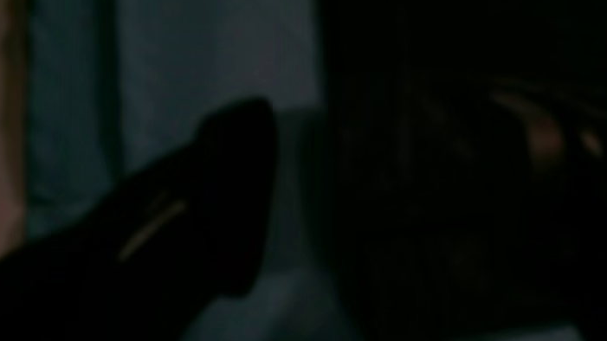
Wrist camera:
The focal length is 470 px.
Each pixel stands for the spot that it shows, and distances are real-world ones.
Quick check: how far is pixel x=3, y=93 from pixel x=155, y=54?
5.4 cm

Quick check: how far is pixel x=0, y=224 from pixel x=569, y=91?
21.7 cm

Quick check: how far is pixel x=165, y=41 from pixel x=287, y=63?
4.4 cm

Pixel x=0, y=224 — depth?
18.3 cm

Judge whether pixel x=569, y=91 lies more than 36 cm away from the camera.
no

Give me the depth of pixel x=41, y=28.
18.8 cm

